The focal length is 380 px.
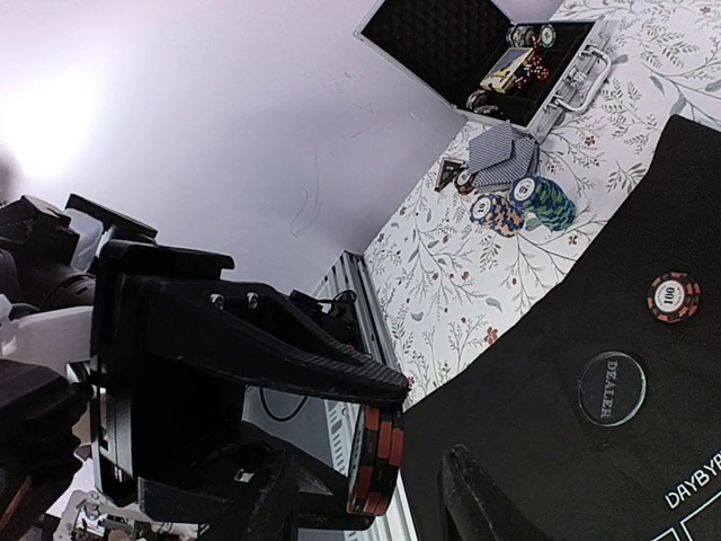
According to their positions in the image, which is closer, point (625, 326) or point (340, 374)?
point (340, 374)

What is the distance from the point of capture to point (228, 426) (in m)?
0.149

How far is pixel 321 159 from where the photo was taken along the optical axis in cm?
67.8

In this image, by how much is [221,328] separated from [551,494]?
30.1 cm

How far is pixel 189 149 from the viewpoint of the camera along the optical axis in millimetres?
617

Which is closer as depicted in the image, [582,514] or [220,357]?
[220,357]

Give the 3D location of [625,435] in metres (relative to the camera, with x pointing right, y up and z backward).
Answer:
(0.200, -0.127, -0.226)

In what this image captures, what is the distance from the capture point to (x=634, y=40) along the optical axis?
344mm

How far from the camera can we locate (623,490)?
206mm

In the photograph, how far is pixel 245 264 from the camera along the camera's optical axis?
78.0 centimetres

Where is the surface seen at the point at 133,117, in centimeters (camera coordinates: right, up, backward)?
(-40.4, 26.5, -55.9)

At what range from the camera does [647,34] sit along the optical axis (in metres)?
0.328

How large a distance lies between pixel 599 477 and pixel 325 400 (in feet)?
1.515

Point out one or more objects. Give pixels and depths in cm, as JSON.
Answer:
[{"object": "red chips", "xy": [380, 457], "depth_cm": 9.3}, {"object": "open case", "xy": [434, 38], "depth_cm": 53.0}, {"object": "cards", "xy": [501, 158], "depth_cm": 45.4}]

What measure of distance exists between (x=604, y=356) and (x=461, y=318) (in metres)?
0.193

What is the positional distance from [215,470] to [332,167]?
629 mm

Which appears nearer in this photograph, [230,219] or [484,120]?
[484,120]

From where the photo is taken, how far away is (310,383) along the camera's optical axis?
9.9cm
